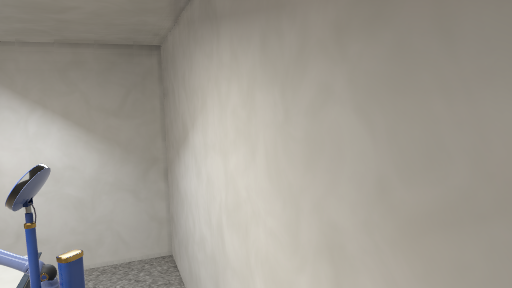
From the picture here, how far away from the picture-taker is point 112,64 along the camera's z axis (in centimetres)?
491.8

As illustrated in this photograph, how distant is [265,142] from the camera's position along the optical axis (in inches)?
66.75

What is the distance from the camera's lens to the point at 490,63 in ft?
2.164

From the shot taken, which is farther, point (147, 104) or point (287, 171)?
point (147, 104)

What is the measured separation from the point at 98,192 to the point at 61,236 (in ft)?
2.374

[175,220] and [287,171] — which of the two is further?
[175,220]

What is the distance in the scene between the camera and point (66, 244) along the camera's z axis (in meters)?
4.902

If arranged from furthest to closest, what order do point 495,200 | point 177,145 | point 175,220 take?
point 175,220, point 177,145, point 495,200

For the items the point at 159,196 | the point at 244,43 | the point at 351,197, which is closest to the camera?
the point at 351,197

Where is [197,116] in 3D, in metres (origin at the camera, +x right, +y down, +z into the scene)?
(-0.488, -0.229, 3.086)

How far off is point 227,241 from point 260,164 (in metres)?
0.890

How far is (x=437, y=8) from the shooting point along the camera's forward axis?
758 millimetres

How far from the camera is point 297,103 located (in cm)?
137.1

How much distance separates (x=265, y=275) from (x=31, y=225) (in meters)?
1.298

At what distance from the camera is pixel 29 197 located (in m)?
2.007

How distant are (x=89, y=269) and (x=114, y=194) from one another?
3.457 ft

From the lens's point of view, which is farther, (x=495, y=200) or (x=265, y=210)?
(x=265, y=210)

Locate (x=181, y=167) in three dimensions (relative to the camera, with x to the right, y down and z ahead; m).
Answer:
(-0.821, 0.259, 4.078)

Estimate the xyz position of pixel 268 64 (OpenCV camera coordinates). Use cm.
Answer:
(5.4, -34.4, 160.2)

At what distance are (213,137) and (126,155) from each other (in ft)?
9.433

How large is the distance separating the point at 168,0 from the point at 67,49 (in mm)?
2389

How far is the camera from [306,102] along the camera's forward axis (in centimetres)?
130.6

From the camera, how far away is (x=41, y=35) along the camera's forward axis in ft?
13.835
